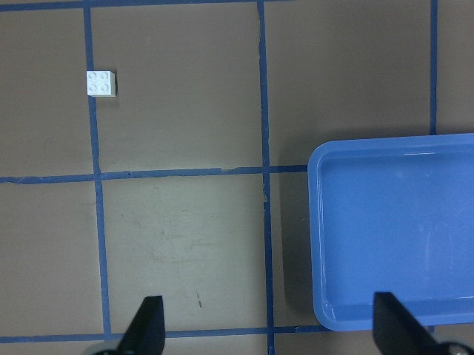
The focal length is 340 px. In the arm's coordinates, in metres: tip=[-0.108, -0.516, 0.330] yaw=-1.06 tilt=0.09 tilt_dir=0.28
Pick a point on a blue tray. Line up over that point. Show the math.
Blue tray: at (392, 199)
Going straight down, the gripper lands at: (244, 212)
Gap right in the image ≈ 0.215 m
Gap up in the image ≈ 0.015 m
Image right, in the arm's axes = (cos(yaw), sin(yaw)) = (cos(-1.06), sin(-1.06)) = (0.489, -0.872)
Image up, in the arm's axes = (-sin(yaw), cos(yaw)) = (0.872, 0.489)
Move = gap right * image right + gap up * image up = 0.215 * (0.489, -0.872) + 0.015 * (0.872, 0.489) = (0.118, -0.180) m
Goal = tip + move = (-0.108, -0.516) + (0.118, -0.180) = (0.010, -0.696) m
Length of the move = sqrt(0.118^2 + (-0.180)^2) = 0.215 m
Lined up already (within 0.02 m)? 0.215 >= 0.02, so no
